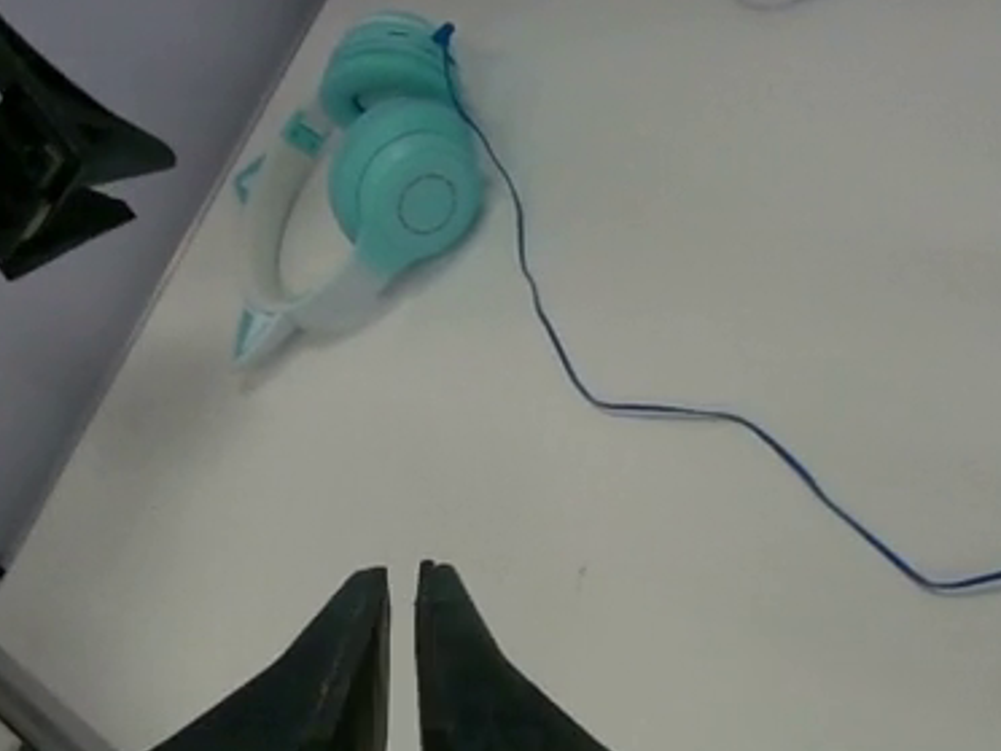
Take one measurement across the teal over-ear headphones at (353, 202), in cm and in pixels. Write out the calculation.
Actual size ≈ 21.0 cm
Edges: (235, 355), (457, 68)
Size in the image = sqrt((457 - 235)^2 + (355 - 68)^2) = 363 px
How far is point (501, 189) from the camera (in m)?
0.591
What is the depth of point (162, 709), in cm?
57.7
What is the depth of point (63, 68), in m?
0.748
